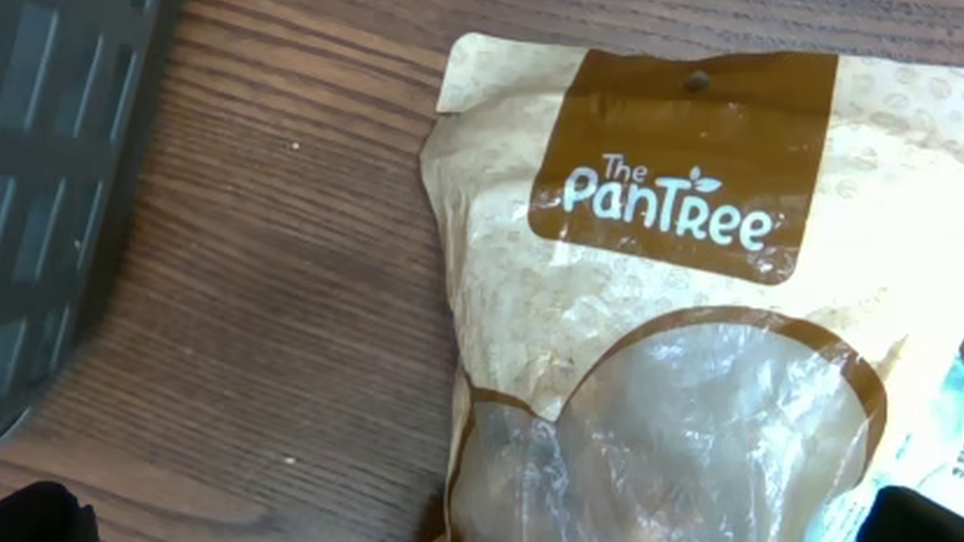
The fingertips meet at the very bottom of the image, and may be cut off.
Does reaching the PanTree snack pouch at column 731, row 220 mean moving the hand left or right?
right

how far is the PanTree snack pouch at column 731, row 220 in front of gripper along the direction its pointing
(in cm)
10.6

